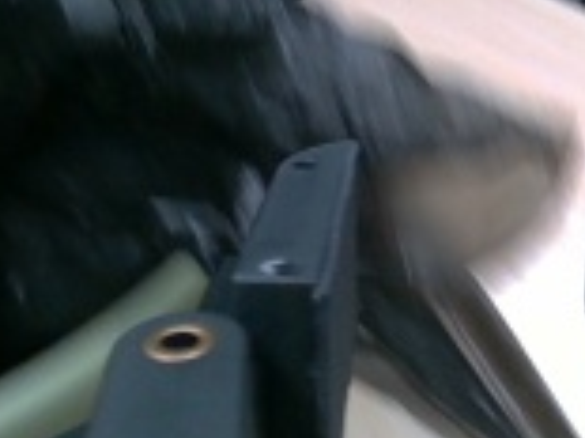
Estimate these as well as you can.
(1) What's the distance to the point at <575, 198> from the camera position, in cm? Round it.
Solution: 46 centimeters
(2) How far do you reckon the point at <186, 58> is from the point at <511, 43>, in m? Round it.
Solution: 0.44 meters
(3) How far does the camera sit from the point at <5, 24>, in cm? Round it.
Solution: 19 centimeters
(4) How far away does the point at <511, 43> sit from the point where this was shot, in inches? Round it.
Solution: 23 inches
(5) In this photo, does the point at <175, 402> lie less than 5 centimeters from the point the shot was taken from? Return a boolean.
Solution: False
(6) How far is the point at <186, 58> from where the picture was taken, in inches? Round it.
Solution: 8 inches
